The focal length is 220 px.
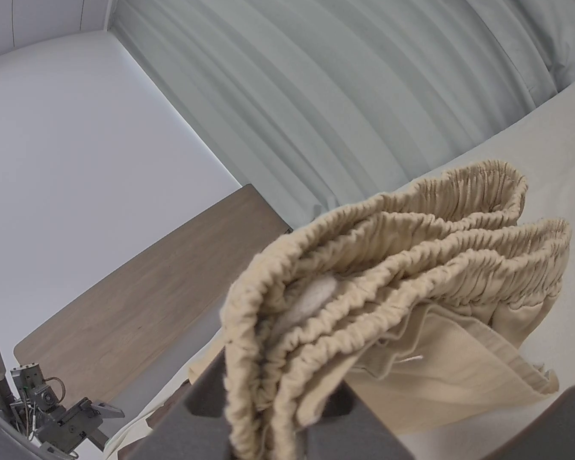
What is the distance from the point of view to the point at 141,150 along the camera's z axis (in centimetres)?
107.7

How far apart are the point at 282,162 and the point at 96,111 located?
121.3 centimetres

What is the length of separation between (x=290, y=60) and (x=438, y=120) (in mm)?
682

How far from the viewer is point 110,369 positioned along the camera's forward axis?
61.2 centimetres

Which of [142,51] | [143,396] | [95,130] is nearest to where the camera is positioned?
[143,396]

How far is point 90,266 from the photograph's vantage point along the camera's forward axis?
2.437 feet

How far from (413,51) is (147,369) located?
1573 mm

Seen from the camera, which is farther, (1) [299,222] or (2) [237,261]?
(1) [299,222]

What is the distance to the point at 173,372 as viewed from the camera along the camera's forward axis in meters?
0.754

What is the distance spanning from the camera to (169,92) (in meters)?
1.228

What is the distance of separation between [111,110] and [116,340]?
131.5 centimetres

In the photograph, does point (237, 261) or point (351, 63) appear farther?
point (237, 261)

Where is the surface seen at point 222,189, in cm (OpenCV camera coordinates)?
(-40.2, -25.1, 133.4)

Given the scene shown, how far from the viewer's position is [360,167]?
99.1 cm

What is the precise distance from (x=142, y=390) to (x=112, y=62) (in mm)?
2107

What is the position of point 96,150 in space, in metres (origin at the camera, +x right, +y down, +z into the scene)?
(-1.041, -0.427, 0.908)

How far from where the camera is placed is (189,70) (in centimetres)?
109.5

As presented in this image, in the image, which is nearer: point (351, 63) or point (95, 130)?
point (351, 63)

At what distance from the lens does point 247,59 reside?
93.8cm

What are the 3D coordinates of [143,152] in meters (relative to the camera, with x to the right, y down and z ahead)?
(-0.831, -0.444, 1.081)

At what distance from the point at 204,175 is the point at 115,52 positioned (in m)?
1.393

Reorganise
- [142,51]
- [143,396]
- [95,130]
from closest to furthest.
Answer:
[143,396]
[95,130]
[142,51]

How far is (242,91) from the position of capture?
1.057 meters
